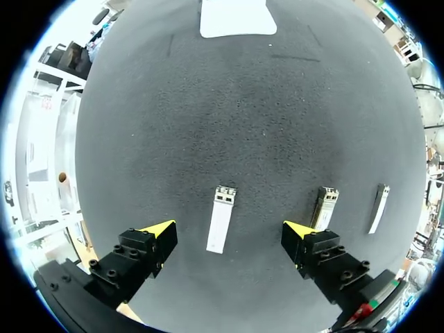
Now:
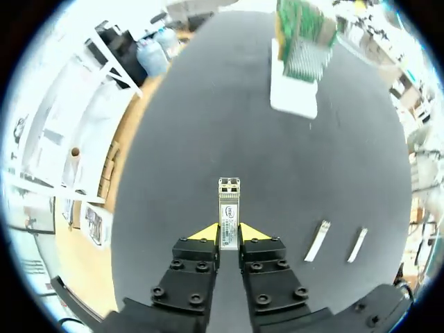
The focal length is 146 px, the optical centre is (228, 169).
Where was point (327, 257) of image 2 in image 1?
[340, 236]
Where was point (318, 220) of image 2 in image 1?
[316, 189]
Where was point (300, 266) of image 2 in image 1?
hidden
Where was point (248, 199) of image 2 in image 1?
[194, 180]
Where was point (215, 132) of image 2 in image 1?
[135, 102]
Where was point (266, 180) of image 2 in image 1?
[213, 143]
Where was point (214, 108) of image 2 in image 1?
[132, 73]
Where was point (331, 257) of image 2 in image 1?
[346, 234]
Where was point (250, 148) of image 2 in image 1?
[180, 102]
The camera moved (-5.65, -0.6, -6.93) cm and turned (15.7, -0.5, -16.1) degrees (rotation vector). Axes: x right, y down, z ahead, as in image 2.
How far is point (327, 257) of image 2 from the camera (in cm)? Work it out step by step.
Same point in image 1: (340, 236)
Lens distortion: too large to triangulate
Depth by eye: about 14.6 cm
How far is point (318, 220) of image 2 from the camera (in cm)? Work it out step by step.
Same point in image 1: (316, 189)
Lens distortion: too large to triangulate
Depth by eye: about 16.3 cm
